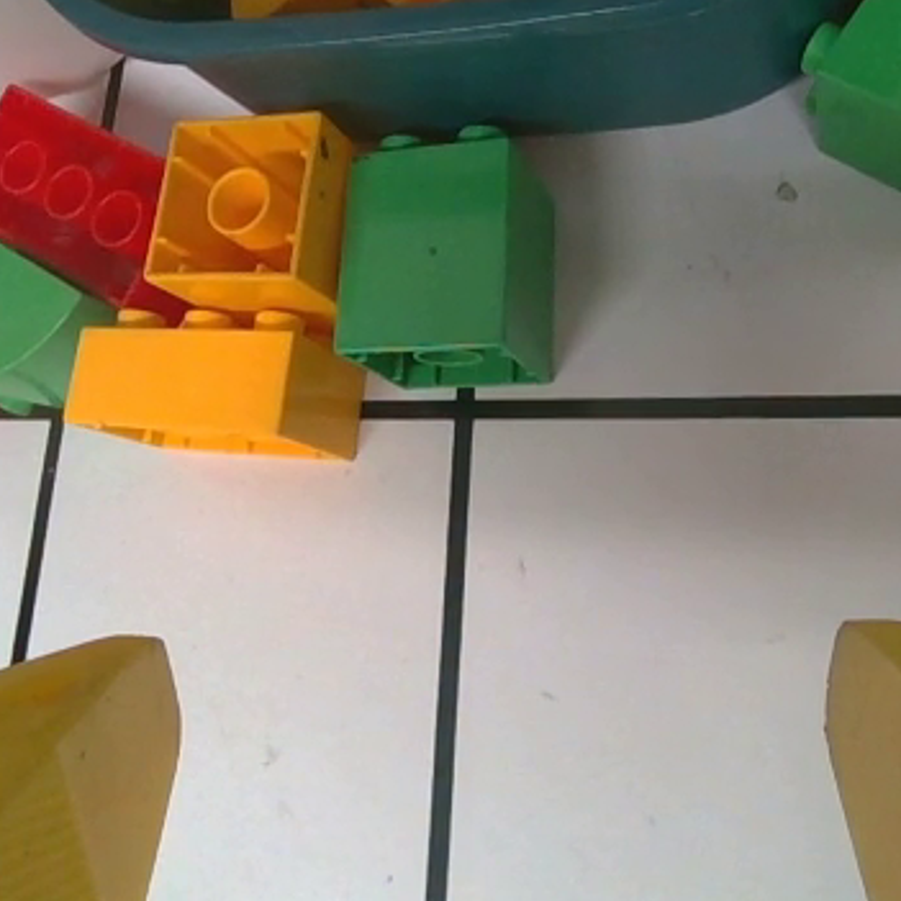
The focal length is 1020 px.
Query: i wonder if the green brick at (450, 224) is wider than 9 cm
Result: no
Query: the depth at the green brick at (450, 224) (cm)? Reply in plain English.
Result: Relative to the camera, the green brick at (450, 224) sits at a depth of 17.8 cm.
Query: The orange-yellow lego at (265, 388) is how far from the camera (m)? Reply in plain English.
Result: The z-distance from the camera to the orange-yellow lego at (265, 388) is 0.181 m.
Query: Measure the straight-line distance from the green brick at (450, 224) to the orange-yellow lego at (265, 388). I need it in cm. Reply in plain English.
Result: The segment joining the green brick at (450, 224) and the orange-yellow lego at (265, 388) has a length of 4.4 cm.
